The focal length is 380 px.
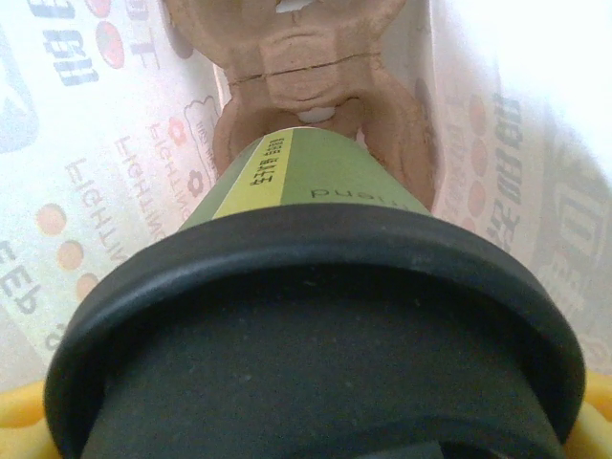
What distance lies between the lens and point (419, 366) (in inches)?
1.93

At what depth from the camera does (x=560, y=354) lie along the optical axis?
0.062m

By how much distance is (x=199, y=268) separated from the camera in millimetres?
50

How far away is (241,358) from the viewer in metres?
0.048

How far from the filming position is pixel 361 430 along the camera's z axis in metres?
0.042

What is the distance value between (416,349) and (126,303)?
4.0cm

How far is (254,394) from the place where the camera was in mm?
44

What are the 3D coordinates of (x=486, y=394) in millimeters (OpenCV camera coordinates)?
(24, 22, 50)

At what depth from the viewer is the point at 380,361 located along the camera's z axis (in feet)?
0.156

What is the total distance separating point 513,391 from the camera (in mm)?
53

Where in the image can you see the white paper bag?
[86, 163]

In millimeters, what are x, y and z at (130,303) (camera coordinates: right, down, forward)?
(-24, 10, 52)

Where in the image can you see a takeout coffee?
[316,182]
